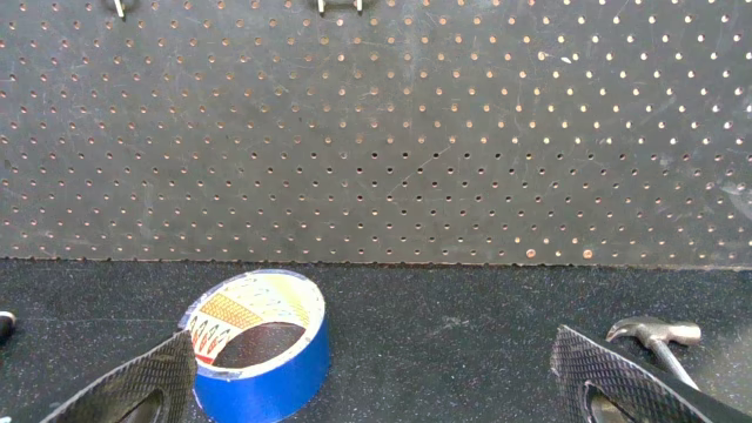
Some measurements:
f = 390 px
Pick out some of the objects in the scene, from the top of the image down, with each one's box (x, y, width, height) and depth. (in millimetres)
1. black pegboard: [0, 0, 752, 267], 307 mm
2. blue tape roll: [180, 270, 150, 153], 219 mm
3. silver claw hammer: [606, 316, 95, 74], 270 mm

